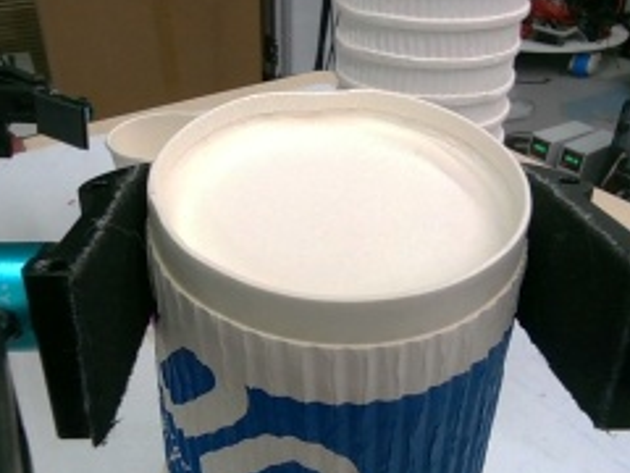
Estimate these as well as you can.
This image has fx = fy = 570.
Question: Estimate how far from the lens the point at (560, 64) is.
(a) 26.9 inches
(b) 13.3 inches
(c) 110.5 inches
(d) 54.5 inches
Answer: (c)

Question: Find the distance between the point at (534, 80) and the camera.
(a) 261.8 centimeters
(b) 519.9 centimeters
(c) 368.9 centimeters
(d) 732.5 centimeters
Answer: (a)

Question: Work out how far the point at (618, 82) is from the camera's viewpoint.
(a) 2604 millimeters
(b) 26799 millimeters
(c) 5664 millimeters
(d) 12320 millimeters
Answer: (a)

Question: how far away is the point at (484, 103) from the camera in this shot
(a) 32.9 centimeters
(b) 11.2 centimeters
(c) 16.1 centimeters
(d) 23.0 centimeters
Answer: (d)

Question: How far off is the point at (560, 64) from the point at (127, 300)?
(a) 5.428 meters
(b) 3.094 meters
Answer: (b)

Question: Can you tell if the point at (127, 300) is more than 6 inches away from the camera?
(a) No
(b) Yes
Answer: (a)

